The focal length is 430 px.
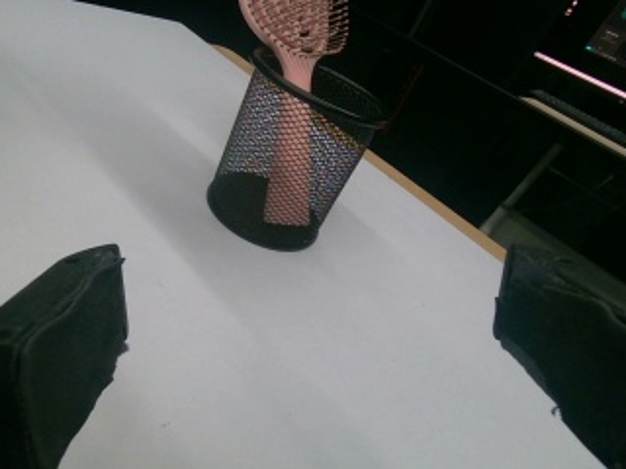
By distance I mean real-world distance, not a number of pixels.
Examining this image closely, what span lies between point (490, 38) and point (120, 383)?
161.3cm

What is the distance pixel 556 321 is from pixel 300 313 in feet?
0.547

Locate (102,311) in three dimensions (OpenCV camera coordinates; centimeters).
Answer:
(-3.9, 1.4, 7.6)

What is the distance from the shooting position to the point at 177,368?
0.567 ft

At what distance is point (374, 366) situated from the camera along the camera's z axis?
0.752 ft

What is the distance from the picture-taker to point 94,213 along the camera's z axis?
8.70 inches

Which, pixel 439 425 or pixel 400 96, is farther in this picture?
pixel 400 96

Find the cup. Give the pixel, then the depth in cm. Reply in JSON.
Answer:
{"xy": [290, 161], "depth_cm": 24.2}

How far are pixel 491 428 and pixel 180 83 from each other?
399mm

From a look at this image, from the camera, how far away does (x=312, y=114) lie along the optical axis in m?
0.224

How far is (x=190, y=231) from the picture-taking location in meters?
0.247

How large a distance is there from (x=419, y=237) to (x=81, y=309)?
1.126 feet

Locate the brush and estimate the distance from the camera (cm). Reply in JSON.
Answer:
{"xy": [296, 36], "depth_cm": 25.5}

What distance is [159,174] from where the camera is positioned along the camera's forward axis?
0.280 metres

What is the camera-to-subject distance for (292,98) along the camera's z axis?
0.221 m

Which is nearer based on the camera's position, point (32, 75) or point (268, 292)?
point (268, 292)

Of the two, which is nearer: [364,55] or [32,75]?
[32,75]

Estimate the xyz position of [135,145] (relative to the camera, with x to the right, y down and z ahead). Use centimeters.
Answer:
(-12.7, -6.4, 29.4)

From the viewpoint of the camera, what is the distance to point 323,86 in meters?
0.282
